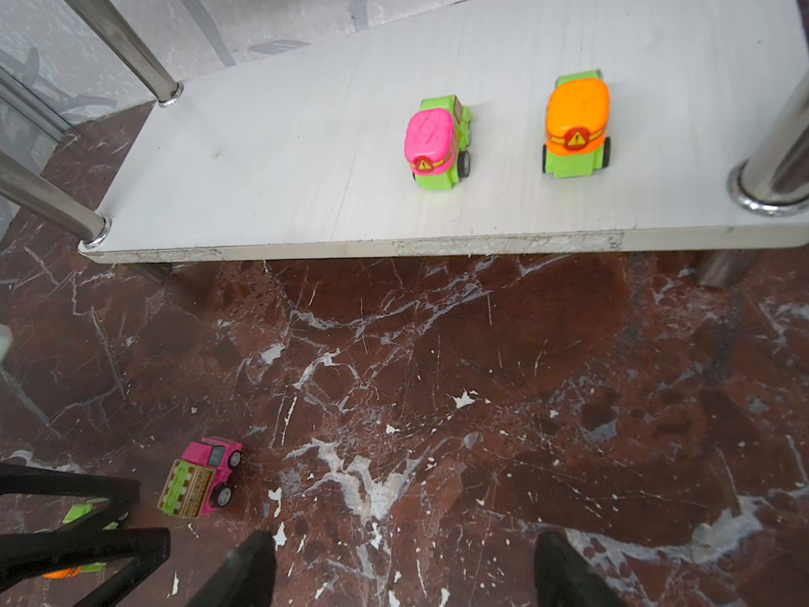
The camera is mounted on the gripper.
Would it be wrong to deny that the orange-topped green car at (577, 146) is to the left of the pink-and-green car at (438, 132), from the camera's perspective?
Answer: no
In a depth map where nearer surfaces are rendered brighter, which of the orange-topped green car at (577, 146) or the pink toy car at (197, 491) would appear darker?
Answer: the pink toy car
To make the pink toy car at (197, 491) as far from the camera as the orange-topped green car at (577, 146), which way would the pink toy car at (197, 491) need to move, away from the camera or toward the camera?
Answer: toward the camera
In a mirror-image copy of the picture, is the pink toy car at (197, 491) farther right than the pink-and-green car at (438, 132)?
Answer: yes
Would the pink toy car at (197, 491) survive a crop that discards everything to the right of the gripper?
Answer: yes
